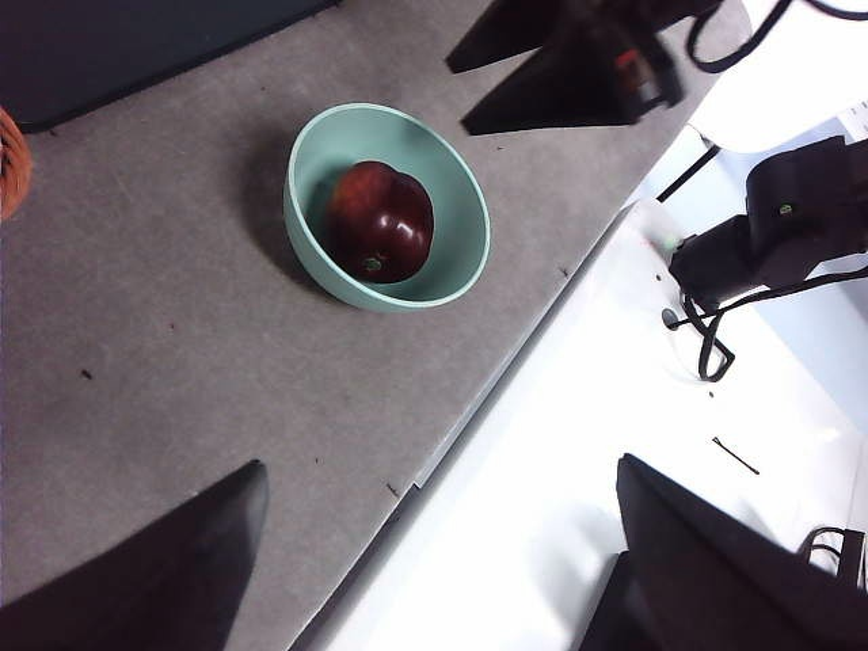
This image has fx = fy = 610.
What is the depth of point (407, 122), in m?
0.356
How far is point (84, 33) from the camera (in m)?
0.321
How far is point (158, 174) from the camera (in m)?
0.322
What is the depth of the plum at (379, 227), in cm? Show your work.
Real size ~ 6.4 cm
Opposite edges: (379, 163), (379, 282)
Size in the image = 282 - 163 = 119 px
Depth = focal length * real size / size in the image = 610 * 6.4 / 119 = 32.8 cm
